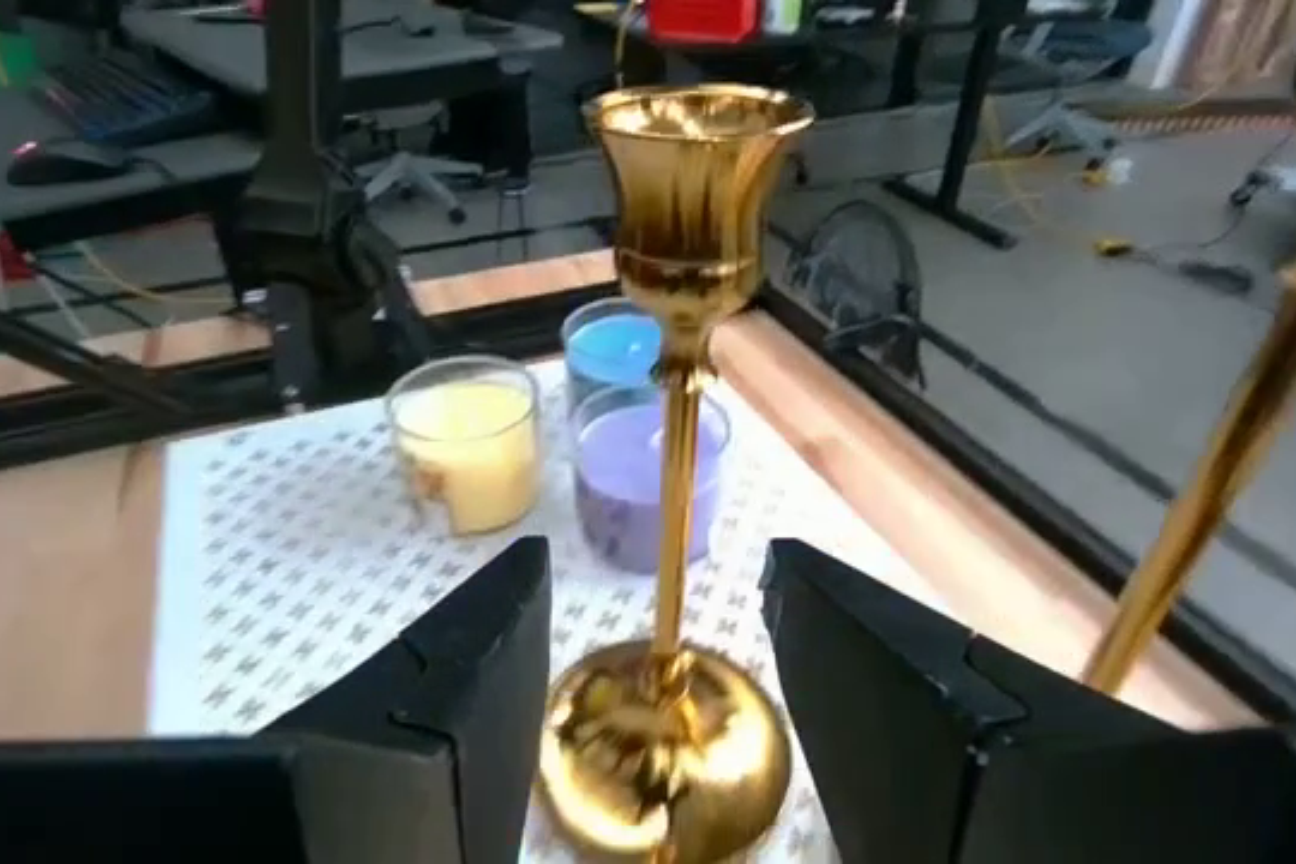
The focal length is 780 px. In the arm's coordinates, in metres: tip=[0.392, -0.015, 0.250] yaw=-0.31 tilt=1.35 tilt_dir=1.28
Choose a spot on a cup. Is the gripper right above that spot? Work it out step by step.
Cup: pixel (702, 145)
Spot straight below the gripper: below the picture
Offset right in the picture ≈ 0.007 m
Offset up in the picture ≈ 0.025 m
Picture right, in the arm's axes = (cos(yaw), sin(yaw)) = (cos(-0.31), sin(-0.31)) = (0.952, -0.305)
Picture up, in the arm's axes = (-sin(yaw), cos(yaw)) = (0.305, 0.952)
Move = offset right × picture right + offset up × picture up = 0.007 × (0.952, -0.305) + 0.025 × (0.305, 0.952) = (0.014, 0.022) m
New position = tip + move = (0.392, -0.015) + (0.014, 0.022) = (0.406, 0.007) m
Length of the move = √(0.014² + 0.022²) = 0.026 m
Lined up (within 0.02 m)? 0.026 ≥ 0.02, so no
